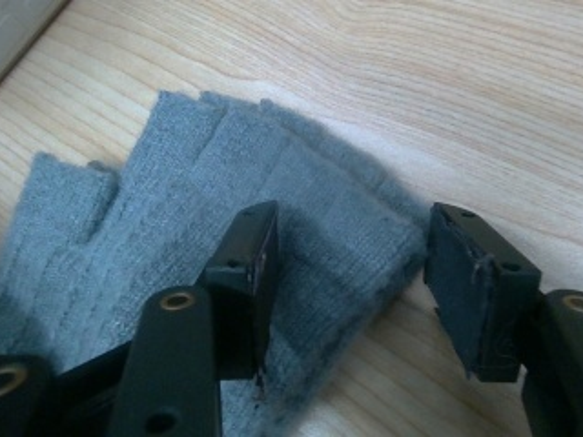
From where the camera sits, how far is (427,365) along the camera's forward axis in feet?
0.332

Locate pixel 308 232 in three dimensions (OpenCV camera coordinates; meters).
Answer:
(0.004, 0.003, 0.095)

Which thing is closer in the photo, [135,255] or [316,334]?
[316,334]

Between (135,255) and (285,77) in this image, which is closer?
(135,255)

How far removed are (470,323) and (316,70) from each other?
0.335 feet

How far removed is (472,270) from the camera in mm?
71

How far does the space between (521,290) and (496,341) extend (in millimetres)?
11

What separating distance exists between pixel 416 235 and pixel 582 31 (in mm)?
92

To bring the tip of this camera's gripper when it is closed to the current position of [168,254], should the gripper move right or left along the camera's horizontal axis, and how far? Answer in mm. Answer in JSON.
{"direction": "left", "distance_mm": 47}

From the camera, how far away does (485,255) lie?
0.225 feet

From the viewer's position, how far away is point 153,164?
12.2 centimetres

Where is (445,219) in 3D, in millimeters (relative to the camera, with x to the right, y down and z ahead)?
(33, 0, 83)

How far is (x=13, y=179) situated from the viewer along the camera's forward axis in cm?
16.2

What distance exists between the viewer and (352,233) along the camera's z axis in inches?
3.60

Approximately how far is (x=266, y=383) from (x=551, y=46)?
0.425 feet

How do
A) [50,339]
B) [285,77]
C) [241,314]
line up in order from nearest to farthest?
[241,314] → [50,339] → [285,77]

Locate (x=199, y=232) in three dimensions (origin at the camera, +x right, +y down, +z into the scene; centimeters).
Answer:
(-2.4, 0.4, 10.5)

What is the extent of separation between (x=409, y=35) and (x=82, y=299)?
132mm

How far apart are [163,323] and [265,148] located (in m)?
0.060

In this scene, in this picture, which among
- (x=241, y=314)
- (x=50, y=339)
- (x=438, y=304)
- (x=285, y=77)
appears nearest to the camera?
(x=241, y=314)

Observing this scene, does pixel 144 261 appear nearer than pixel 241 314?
No

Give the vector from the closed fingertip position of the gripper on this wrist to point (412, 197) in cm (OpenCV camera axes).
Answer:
(2.1, -1.3, 0.4)

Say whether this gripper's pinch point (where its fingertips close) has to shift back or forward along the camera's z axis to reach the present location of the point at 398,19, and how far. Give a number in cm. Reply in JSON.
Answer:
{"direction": "forward", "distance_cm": 2.6}

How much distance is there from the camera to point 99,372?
6.3 centimetres

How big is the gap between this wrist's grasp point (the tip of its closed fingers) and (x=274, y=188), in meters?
0.026

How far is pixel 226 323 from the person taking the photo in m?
0.071

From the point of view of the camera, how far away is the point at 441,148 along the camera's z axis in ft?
0.388
